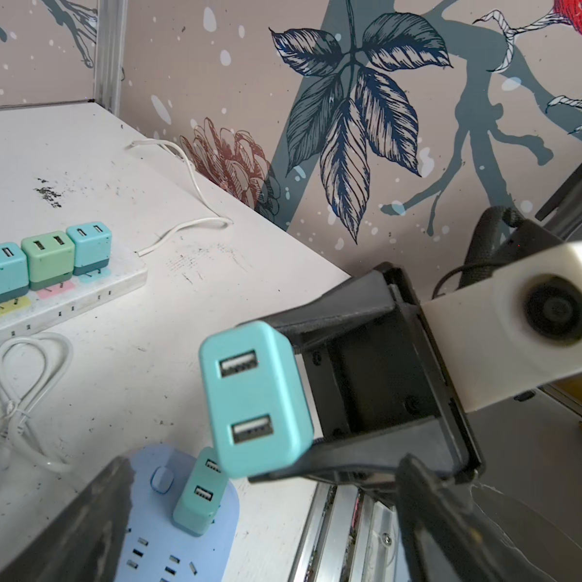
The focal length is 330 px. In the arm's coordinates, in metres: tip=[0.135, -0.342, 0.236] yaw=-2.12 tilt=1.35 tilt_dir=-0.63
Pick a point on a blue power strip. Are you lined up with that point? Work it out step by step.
Blue power strip: pixel (161, 554)
Where the gripper would land if it went straight down: (259, 473)
Gap right in the picture ≈ 0.003 m
Gap up in the picture ≈ 0.023 m (measured parallel to the ground, though from here the point appears below the landing spot)
Picture right, in the arm's axes = (cos(yaw), sin(yaw)) = (cos(-2.12), sin(-2.12)) = (-0.522, -0.853)
Picture up, in the arm's axes = (-sin(yaw), cos(yaw)) = (0.853, -0.522)
Move = gap right · picture right + gap up · picture up = 0.003 · (-0.522, -0.853) + 0.023 · (0.853, -0.522) = (0.018, -0.015) m
New position = tip + move = (0.135, -0.342) + (0.018, -0.015) = (0.153, -0.357) m
Distance to move = √(0.018² + (-0.015)²) = 0.023 m
Lined up (within 0.02 m)? 0.023 ≥ 0.02, so no
